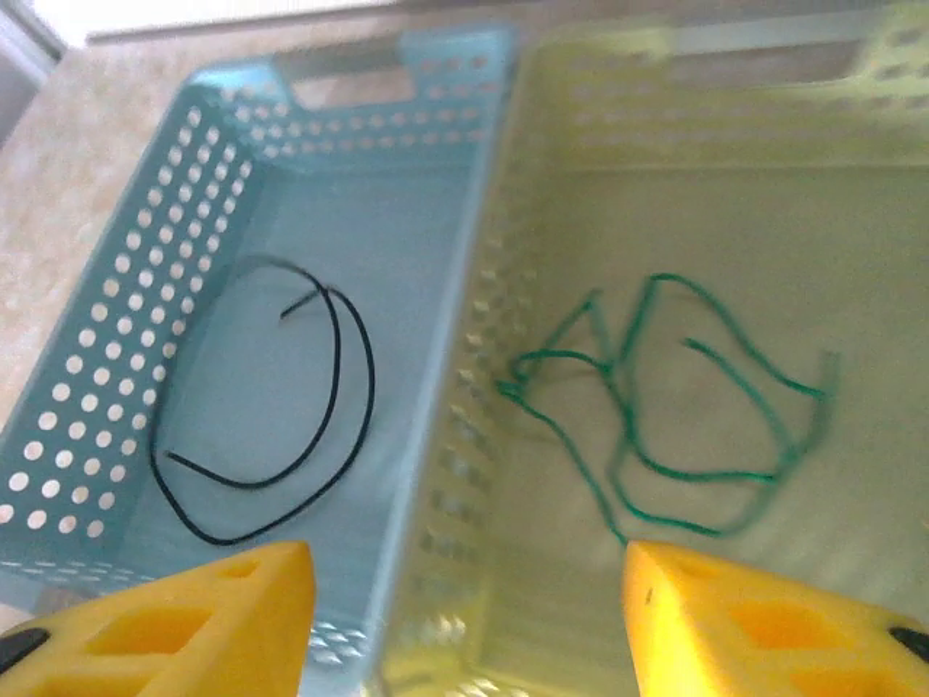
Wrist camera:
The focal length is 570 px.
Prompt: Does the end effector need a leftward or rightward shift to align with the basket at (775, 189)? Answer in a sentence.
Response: The side of the gripper that the basket at (775, 189) is on is the right.

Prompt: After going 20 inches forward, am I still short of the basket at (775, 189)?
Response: No

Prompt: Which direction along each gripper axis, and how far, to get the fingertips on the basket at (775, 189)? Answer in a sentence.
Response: Measured from the fingertips in the gripper frame, the basket at (775, 189) lies 6.2 inches to the right, 0.9 inches up and 8.9 inches forward.

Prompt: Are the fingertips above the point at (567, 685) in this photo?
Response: Yes.

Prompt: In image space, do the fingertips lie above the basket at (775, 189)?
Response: No.

